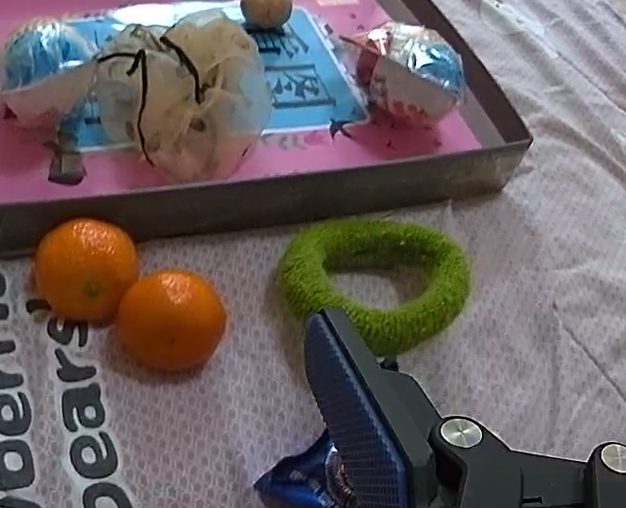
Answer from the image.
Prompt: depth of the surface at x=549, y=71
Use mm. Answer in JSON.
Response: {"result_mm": 382}

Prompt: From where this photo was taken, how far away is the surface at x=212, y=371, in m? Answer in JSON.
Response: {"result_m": 0.215}

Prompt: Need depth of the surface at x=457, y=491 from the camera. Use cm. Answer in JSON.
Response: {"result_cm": 7.6}

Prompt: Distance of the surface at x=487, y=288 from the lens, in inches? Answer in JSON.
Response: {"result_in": 10.6}

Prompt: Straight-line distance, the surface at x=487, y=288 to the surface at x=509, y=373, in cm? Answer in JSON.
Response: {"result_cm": 4.2}

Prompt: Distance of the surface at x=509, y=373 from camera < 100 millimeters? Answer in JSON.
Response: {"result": false}

